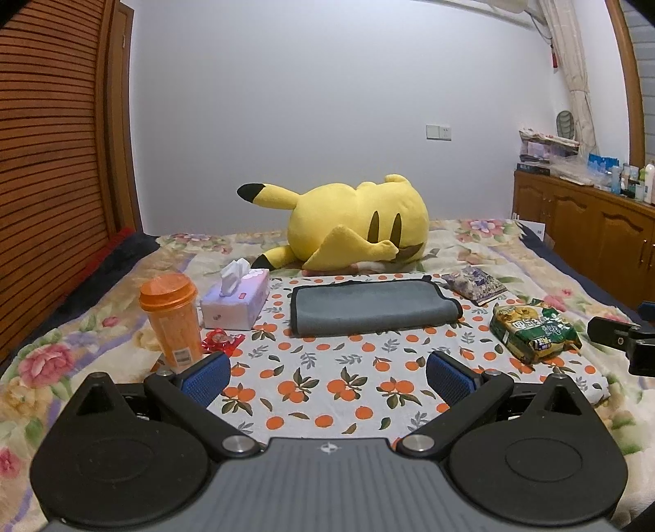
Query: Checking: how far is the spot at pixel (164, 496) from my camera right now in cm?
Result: Approx. 3.8 cm.
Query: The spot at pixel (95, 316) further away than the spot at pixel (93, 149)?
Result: No.
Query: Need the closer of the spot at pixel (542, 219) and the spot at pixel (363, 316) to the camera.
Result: The spot at pixel (363, 316).
